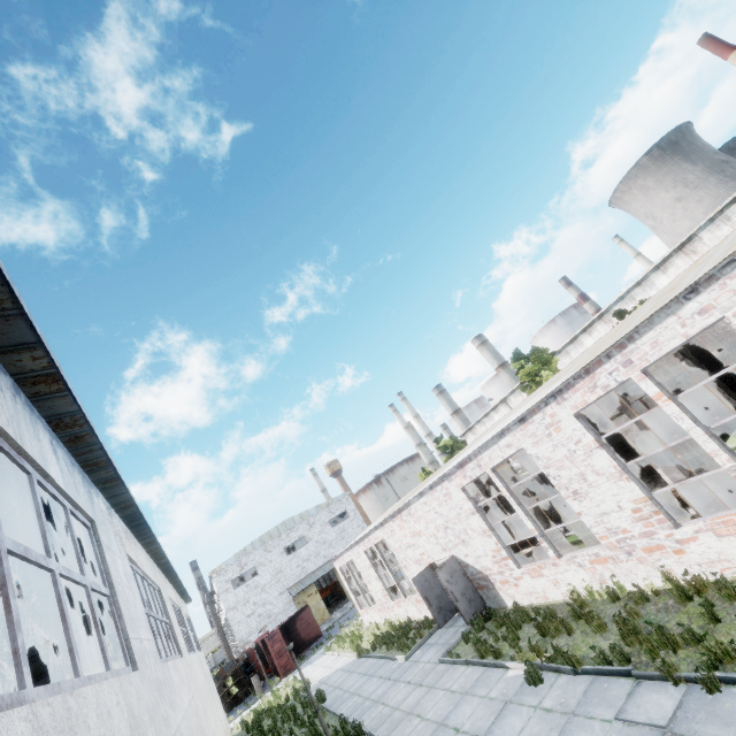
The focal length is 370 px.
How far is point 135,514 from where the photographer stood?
852 centimetres

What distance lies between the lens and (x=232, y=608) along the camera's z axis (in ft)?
130

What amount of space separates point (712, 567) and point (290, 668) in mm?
30827

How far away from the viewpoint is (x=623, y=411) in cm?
1130

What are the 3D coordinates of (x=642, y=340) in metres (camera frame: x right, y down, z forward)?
(5.71, -0.56, 7.66)

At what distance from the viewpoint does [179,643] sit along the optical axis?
441 inches

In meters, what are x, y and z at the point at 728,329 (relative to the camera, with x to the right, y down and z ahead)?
(15.40, -1.65, 15.72)

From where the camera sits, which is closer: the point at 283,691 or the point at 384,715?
the point at 384,715

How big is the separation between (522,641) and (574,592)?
2.12 m

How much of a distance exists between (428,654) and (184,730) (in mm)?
10728

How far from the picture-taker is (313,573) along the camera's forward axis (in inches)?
1718

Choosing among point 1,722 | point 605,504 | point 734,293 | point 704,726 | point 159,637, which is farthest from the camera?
point 605,504

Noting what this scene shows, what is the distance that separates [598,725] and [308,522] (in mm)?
44416

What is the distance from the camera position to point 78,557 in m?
4.27

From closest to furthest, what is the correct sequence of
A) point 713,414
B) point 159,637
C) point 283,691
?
point 159,637 → point 713,414 → point 283,691

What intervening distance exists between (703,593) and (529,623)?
5122mm

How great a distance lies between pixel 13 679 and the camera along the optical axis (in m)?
2.16

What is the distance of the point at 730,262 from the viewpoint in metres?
6.29

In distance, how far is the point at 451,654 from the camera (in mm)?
12547

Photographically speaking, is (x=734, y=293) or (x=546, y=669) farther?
(x=546, y=669)

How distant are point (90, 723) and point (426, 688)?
41.3 ft

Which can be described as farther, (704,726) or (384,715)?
(384,715)

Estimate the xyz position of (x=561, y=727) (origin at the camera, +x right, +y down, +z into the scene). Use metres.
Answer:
(3.63, 6.73, 6.89)
